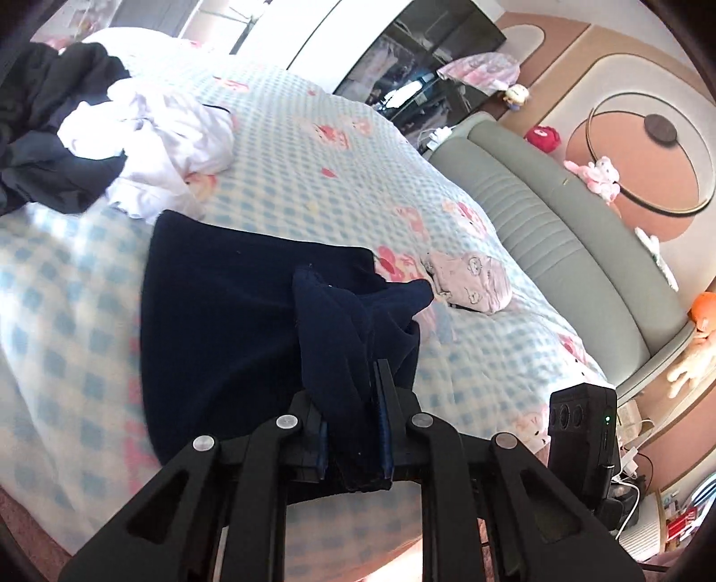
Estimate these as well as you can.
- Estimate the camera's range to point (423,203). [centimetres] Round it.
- about 77 centimetres
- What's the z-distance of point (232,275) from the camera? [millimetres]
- about 201 millimetres
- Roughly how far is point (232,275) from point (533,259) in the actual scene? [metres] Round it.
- about 0.97 metres
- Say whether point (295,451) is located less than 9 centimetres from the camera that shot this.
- yes
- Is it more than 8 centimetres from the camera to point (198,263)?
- yes
